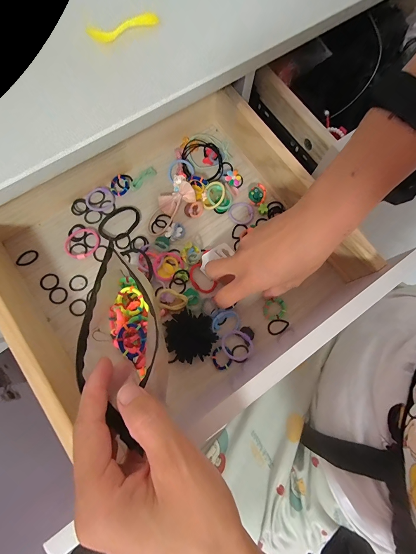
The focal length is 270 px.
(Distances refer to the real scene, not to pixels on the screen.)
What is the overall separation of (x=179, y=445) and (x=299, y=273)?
16.7 cm

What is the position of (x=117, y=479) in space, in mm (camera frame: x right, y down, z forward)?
(-47, 104, 136)

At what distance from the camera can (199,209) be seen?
34.5cm

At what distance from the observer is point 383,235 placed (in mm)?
781

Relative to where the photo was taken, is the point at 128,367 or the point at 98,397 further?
the point at 128,367

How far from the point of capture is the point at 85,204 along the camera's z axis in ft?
1.12

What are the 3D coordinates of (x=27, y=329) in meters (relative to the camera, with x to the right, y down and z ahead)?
(-0.172, 0.050, 0.253)

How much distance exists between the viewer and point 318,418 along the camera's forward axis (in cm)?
37.2

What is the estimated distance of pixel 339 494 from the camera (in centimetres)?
34.2

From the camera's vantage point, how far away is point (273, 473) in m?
0.39

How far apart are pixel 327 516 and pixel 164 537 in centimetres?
36.3

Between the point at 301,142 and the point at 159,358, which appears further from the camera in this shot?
the point at 301,142

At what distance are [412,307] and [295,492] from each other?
0.31 metres

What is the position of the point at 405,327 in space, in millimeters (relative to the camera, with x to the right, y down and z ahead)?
(250, 65, 337)

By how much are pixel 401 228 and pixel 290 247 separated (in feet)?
2.27

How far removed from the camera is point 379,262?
0.28 meters

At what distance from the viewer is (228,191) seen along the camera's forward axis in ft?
1.13

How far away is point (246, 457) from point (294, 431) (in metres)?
0.08

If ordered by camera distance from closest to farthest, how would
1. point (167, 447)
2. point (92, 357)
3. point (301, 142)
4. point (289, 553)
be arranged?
1. point (167, 447)
2. point (92, 357)
3. point (301, 142)
4. point (289, 553)

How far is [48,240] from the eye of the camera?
0.32 m

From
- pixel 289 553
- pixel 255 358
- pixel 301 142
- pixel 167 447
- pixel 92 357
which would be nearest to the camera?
pixel 167 447

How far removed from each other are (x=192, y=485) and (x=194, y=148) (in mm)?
362

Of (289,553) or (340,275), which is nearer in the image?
(340,275)
